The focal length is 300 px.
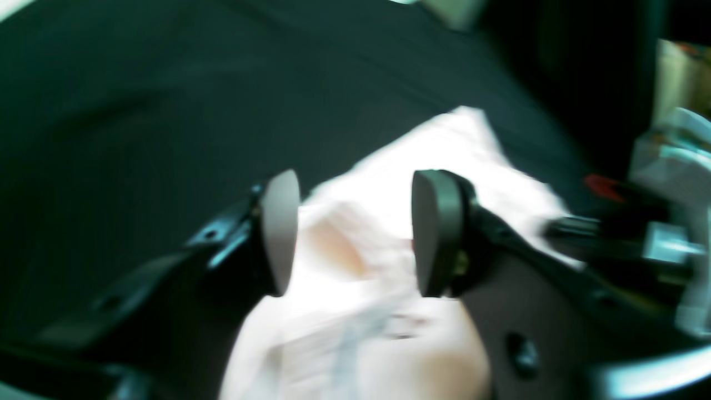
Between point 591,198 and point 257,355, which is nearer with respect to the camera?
point 257,355

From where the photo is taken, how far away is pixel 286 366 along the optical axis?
23.1 cm

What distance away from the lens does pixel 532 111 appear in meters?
0.447

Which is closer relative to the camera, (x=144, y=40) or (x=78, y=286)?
(x=78, y=286)

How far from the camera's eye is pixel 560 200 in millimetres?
394

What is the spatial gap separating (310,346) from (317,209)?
119 mm

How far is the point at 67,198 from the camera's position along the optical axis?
0.240 m

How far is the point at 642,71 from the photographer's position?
405 millimetres

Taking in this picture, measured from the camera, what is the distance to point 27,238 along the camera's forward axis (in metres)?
0.222

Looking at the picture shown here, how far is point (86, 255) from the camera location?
9.03 inches

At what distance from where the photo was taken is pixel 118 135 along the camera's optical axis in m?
0.271

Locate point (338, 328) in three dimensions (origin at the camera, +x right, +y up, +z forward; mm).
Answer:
(-19, -104, 250)

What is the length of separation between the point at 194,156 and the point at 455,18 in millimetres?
430

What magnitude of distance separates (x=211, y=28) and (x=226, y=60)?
5.1 cm

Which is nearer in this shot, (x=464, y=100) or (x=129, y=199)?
(x=129, y=199)

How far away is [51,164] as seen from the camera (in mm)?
247

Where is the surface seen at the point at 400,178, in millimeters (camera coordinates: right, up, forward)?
(42, 26, 327)

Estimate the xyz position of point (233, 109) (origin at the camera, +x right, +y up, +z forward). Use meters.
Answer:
(-0.131, 0.096, 0.309)

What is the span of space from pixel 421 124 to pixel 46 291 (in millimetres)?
375

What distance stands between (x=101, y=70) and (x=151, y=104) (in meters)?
0.062

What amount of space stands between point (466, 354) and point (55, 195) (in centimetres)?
37.3
